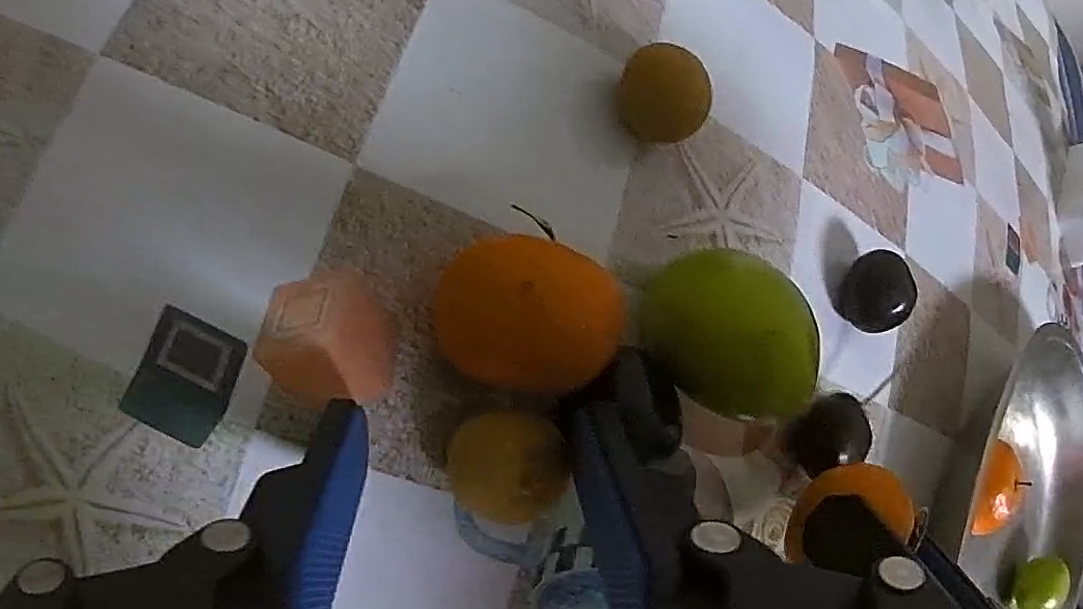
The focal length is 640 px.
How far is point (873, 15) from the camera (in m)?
0.234
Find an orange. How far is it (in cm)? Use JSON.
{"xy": [525, 315], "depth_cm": 11.7}
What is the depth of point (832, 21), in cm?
21.8
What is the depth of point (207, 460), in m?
0.120
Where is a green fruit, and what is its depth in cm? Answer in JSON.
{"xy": [733, 330], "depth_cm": 12.1}
